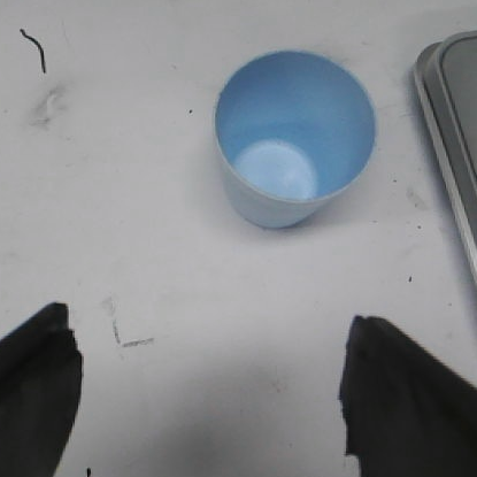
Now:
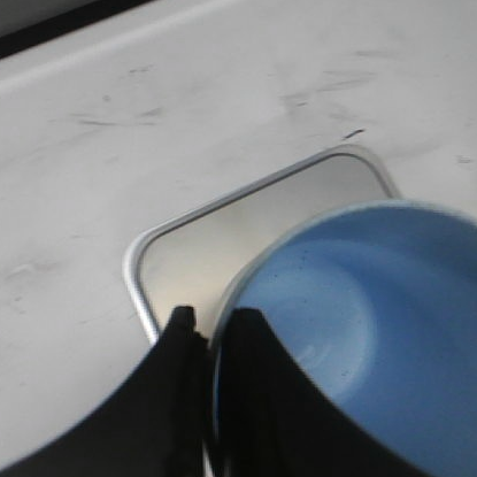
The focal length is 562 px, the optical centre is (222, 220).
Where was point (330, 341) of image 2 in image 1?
out of view
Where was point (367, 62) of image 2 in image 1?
out of view
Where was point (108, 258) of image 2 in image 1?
[387, 67]
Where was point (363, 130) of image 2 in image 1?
out of view
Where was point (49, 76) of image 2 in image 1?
out of view
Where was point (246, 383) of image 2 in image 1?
on the gripper
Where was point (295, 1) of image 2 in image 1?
out of view
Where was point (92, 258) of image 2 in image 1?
[374, 63]
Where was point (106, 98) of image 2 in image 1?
out of view
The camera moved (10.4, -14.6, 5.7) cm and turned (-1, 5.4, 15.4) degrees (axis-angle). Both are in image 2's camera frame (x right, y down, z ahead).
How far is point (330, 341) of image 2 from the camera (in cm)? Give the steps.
Match in image 1: out of view, so can't triangulate
Depth ≈ 18.2 cm
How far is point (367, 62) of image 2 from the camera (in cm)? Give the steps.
Match in image 1: out of view, so can't triangulate
Depth ≈ 35.5 cm
